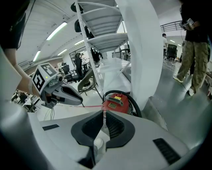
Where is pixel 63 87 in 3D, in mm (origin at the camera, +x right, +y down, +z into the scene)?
(-171, 9, 169)

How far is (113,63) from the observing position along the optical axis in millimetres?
916

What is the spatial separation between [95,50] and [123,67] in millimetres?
774

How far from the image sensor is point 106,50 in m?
1.682

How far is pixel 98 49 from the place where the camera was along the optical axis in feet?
3.747

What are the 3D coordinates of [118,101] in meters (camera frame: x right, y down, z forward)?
(0.100, 0.129, 0.375)

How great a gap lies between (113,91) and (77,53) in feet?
4.808

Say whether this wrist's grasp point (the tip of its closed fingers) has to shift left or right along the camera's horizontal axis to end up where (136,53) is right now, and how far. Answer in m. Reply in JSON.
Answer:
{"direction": "right", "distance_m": 0.273}

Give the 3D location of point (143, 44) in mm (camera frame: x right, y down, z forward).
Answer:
(265, -283, 241)

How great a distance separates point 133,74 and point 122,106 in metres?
0.373

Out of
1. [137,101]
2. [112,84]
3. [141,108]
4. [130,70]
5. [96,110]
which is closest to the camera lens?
[137,101]

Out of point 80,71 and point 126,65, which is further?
point 80,71

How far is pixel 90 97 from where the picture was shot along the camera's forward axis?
1211 millimetres

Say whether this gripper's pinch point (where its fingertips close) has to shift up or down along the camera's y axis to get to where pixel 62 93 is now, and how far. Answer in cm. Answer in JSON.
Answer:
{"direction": "up", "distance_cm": 2.4}

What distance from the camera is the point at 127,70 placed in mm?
1335

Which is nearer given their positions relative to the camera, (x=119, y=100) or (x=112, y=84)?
(x=119, y=100)

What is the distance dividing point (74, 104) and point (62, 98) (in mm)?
46

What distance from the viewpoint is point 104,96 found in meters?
0.750

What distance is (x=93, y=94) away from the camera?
4.204ft

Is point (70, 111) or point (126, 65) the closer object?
point (126, 65)

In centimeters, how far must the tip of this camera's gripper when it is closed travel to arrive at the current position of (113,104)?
32.6

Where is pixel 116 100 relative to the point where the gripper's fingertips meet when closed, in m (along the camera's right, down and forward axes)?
(0.096, 0.068, 0.289)

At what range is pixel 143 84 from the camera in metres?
0.401

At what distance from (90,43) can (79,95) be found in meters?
0.675

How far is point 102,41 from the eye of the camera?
60.3 cm

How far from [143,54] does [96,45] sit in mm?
824

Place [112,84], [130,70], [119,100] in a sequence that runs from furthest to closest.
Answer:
[130,70] → [112,84] → [119,100]
